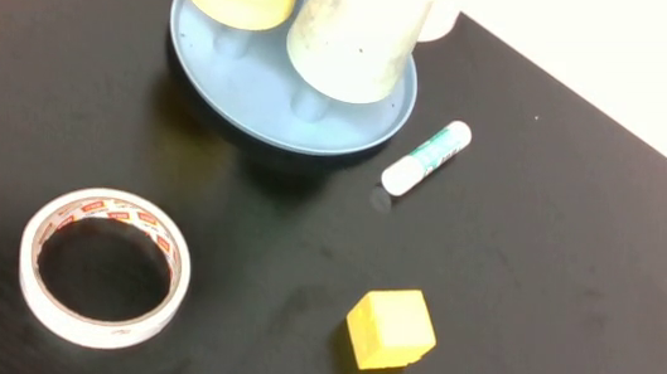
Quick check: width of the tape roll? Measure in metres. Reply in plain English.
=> Close to 0.095 metres.
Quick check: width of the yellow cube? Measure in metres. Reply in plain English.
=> Close to 0.050 metres.
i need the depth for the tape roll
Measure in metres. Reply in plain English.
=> Looks like 0.457 metres.
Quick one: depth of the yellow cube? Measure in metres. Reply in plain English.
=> The camera is 0.454 metres from the yellow cube.
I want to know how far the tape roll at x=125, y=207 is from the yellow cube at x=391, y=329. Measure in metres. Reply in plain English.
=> Straight line: 0.175 metres.
